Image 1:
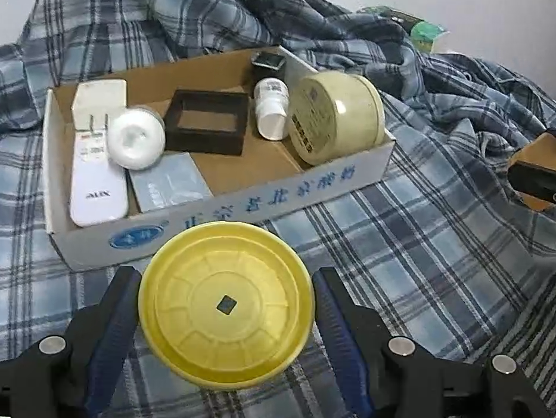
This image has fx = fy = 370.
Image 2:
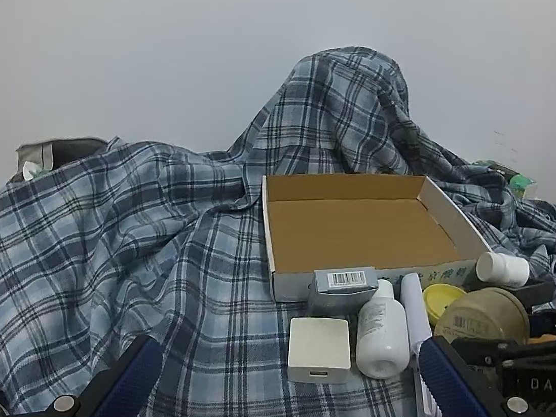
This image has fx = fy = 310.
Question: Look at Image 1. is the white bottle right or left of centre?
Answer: left

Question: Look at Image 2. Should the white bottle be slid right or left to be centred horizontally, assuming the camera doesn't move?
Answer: left

